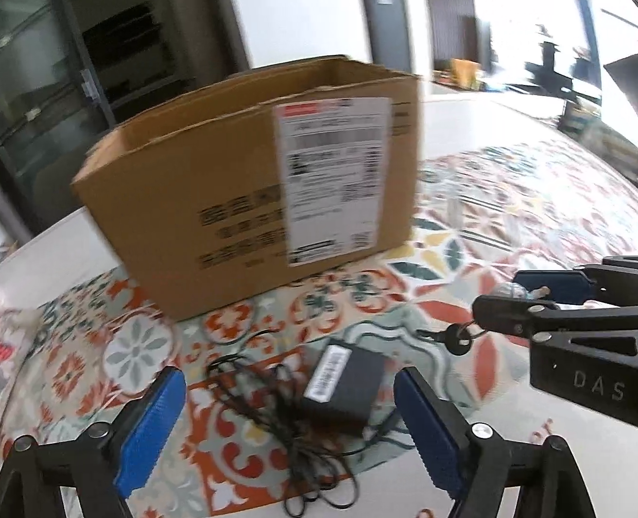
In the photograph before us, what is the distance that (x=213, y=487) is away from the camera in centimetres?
13.8

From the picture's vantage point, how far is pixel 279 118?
158 mm

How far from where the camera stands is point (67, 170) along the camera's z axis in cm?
48.8

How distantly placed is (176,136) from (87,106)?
1457 mm

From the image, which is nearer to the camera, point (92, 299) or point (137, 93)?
point (92, 299)

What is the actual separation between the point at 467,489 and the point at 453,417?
28 millimetres

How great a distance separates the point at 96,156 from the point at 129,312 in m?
0.159

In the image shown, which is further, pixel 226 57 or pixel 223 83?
pixel 226 57

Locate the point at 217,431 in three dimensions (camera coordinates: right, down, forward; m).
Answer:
(-0.066, 0.114, 0.167)

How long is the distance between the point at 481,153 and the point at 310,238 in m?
0.359

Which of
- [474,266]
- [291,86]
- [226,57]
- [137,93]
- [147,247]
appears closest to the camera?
[147,247]

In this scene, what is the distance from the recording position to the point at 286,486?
0.454ft

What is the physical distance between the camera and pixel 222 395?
0.609 feet

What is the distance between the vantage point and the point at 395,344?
202 mm

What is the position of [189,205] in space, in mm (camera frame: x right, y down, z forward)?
(-80, -35, 173)

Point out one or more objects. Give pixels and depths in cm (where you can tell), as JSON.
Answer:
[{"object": "black power adapter", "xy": [343, 383], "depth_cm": 15.5}, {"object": "key ring", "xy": [459, 333]}, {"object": "tangled black cord", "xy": [292, 446]}]

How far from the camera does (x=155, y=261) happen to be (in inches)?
7.41

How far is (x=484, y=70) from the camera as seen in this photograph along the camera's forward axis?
225.0cm
